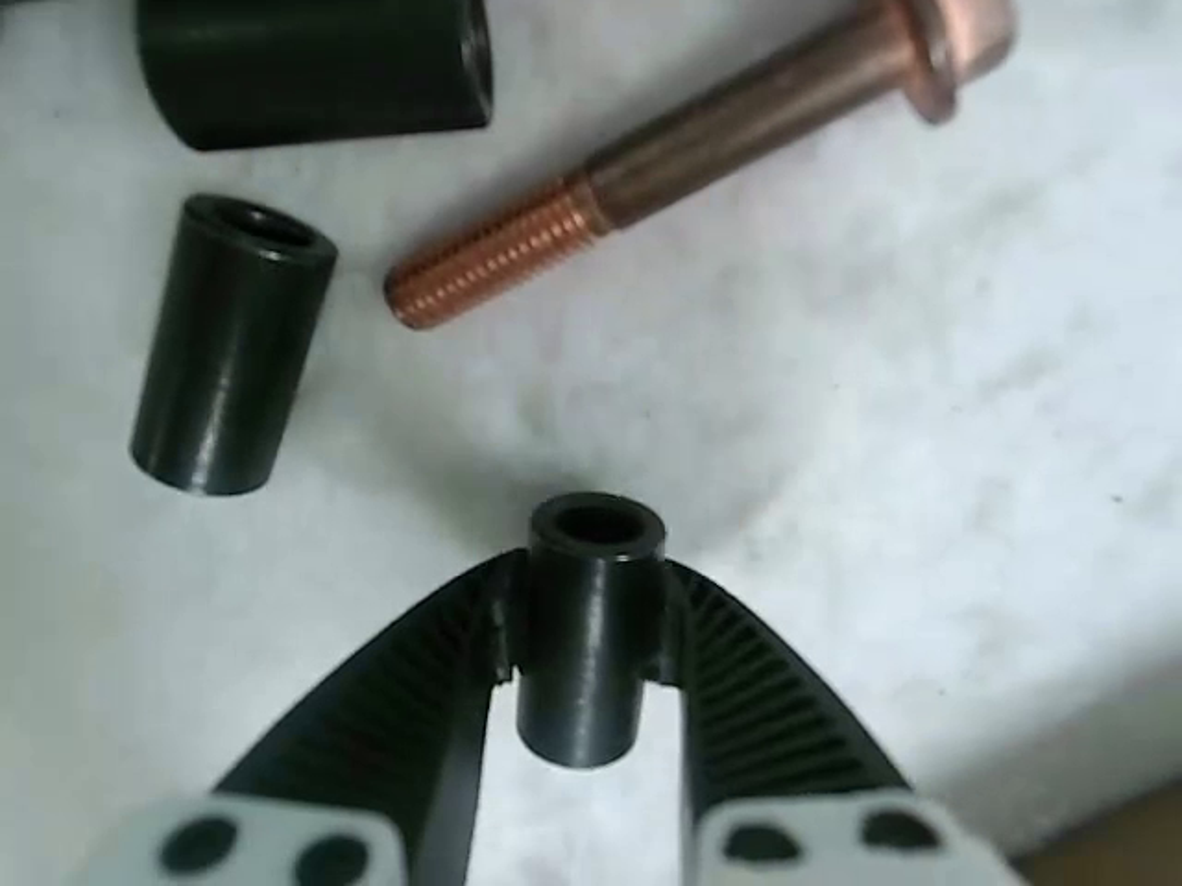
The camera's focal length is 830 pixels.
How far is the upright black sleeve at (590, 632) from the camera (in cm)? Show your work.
True size ≈ 4.0 cm
Edges: (588, 769), (594, 494)
Size in the image = √((594 - 588)² + (769 - 494)²) = 275 px
Depth = focal length · true size / size in the image = 830 · 4.0 / 275 = 12.1 cm
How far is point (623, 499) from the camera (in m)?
0.128
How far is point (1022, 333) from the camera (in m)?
0.116
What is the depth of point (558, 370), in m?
0.122
